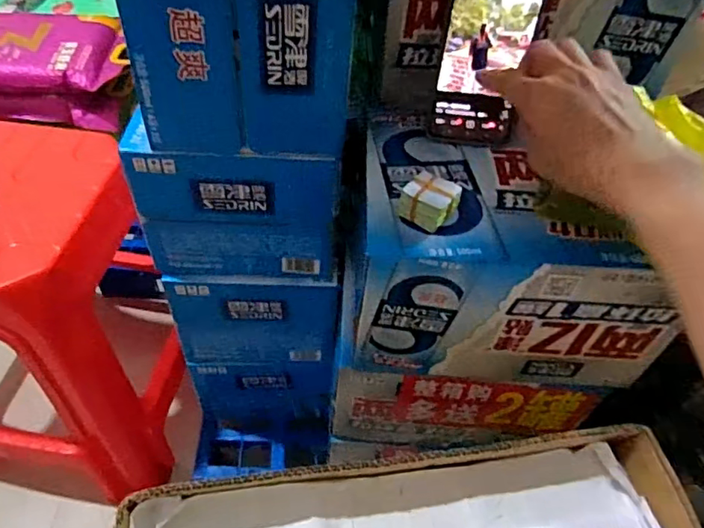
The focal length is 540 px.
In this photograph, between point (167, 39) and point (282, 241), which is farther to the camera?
point (282, 241)

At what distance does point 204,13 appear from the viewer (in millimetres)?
382

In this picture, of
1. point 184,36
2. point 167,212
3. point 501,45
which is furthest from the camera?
point 167,212

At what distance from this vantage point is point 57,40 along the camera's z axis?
3.261 feet

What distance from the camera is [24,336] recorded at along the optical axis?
578 mm

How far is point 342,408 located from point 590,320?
0.278 metres

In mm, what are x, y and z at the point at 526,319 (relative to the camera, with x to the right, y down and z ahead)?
(144, 46, 466)

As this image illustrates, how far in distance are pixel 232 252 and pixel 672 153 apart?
0.403 m

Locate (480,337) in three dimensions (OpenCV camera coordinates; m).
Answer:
(0.110, 0.065, 0.485)

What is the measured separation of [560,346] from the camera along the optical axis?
1.641 feet

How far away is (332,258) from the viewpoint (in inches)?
23.03

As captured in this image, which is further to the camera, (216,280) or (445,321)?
(216,280)

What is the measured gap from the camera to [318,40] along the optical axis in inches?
15.84

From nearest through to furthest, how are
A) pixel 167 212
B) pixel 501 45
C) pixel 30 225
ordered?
pixel 501 45, pixel 167 212, pixel 30 225

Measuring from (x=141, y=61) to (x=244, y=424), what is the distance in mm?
597

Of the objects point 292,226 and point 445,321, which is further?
point 292,226

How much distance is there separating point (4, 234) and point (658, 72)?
0.695 m

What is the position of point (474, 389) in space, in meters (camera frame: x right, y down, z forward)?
(0.123, 0.128, 0.562)

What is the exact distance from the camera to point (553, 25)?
49.5 cm

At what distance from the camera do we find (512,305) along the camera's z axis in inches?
17.82

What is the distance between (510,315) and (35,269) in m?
0.493

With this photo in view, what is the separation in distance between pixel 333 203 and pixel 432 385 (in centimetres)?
21.2

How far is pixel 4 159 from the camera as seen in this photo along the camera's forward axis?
65.3cm
